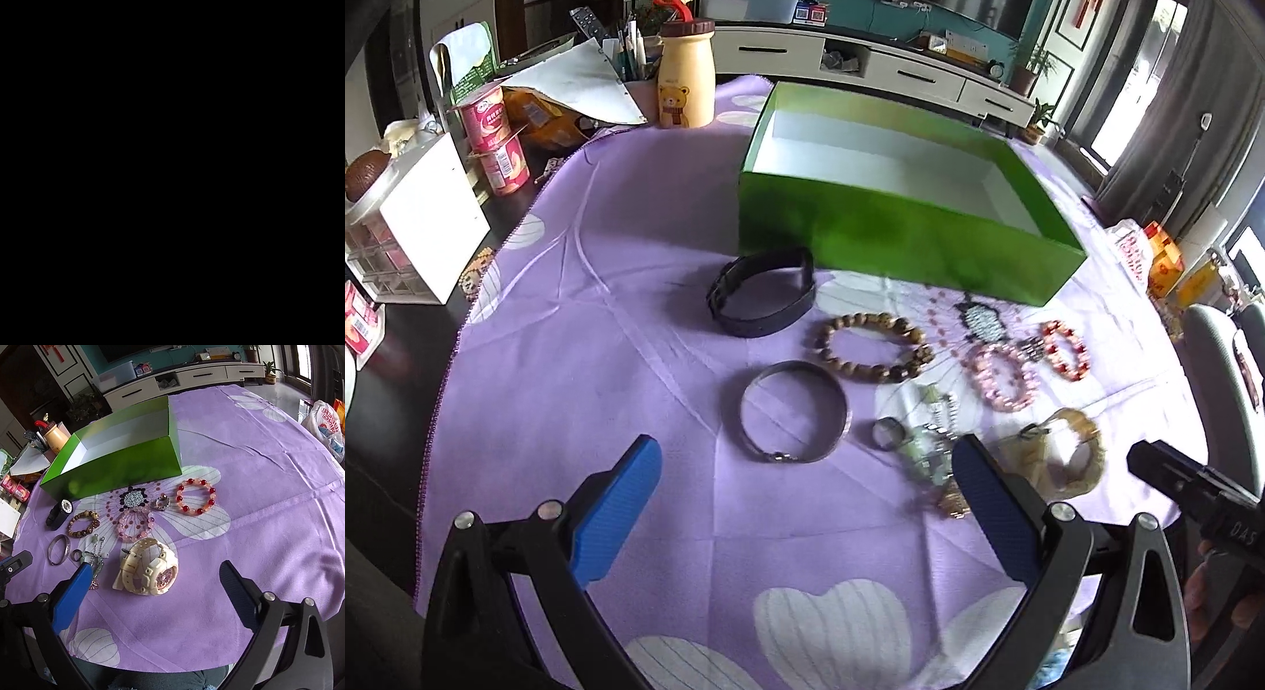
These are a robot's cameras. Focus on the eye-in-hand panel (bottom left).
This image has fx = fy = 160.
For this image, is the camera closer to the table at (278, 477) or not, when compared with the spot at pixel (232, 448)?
Yes
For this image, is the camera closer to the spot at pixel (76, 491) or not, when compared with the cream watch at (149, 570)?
No
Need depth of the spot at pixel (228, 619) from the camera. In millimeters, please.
Looking through the camera, the spot at pixel (228, 619) is about 134 mm away.
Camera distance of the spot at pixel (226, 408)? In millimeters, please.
From where the picture was taken, the spot at pixel (226, 408) is about 340 mm away.
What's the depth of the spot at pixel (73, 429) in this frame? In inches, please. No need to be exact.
The range from the camera to the spot at pixel (73, 429) is 57 in.
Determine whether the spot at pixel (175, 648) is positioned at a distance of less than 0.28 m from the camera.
Yes
